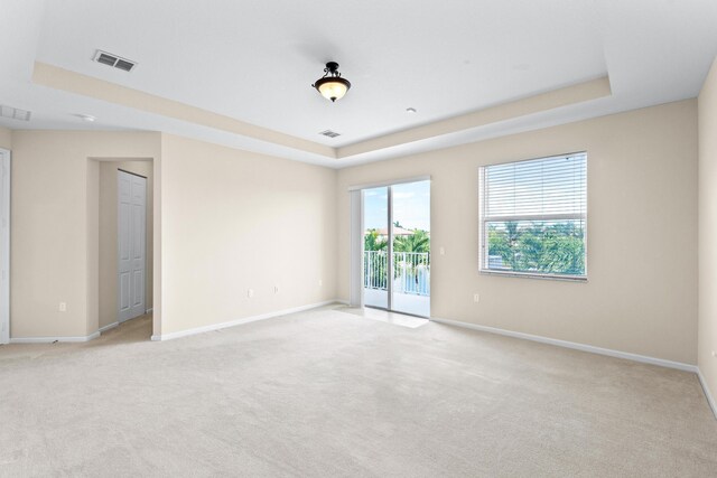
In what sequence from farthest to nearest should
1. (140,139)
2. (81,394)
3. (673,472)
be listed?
(140,139) → (81,394) → (673,472)

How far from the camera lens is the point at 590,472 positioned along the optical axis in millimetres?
1968

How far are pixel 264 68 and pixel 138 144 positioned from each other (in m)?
2.35

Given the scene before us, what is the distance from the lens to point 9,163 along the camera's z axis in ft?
14.0

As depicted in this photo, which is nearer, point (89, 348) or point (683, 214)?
point (683, 214)

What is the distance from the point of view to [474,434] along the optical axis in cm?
235

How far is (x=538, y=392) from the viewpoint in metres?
2.97

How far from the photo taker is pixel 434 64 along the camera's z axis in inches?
122

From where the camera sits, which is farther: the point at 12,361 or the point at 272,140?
the point at 272,140

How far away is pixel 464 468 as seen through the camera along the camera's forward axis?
2023 millimetres

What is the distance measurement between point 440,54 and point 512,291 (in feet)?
9.96

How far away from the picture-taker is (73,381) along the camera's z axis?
3.20 meters

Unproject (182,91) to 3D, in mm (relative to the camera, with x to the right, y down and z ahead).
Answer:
(-1784, -1496, 3633)

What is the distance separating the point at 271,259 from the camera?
577cm

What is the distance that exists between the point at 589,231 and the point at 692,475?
2571 mm

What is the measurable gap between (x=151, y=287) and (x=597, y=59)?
6836 millimetres

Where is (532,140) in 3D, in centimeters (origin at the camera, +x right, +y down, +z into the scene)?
(214, -121, 442)

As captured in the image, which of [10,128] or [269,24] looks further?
[10,128]

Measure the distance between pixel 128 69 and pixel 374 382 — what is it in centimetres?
350

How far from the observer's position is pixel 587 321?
3998mm

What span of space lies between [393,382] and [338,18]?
2902 mm

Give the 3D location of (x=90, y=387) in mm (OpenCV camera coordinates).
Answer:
(-2290, 1272, 3066)

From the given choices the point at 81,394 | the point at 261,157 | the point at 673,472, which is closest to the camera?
the point at 673,472
